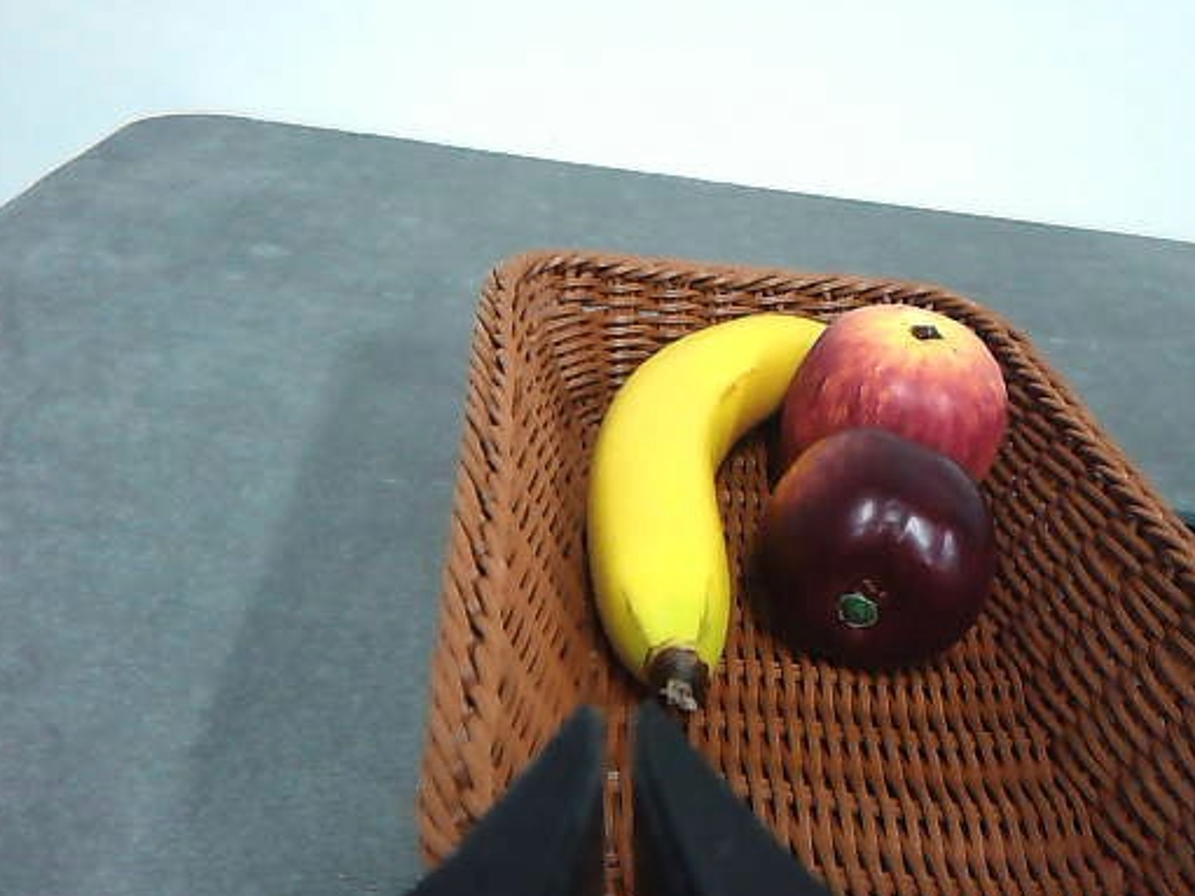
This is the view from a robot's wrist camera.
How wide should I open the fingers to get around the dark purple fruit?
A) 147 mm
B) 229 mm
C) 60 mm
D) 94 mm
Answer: C
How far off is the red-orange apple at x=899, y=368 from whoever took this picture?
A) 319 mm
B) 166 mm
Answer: A
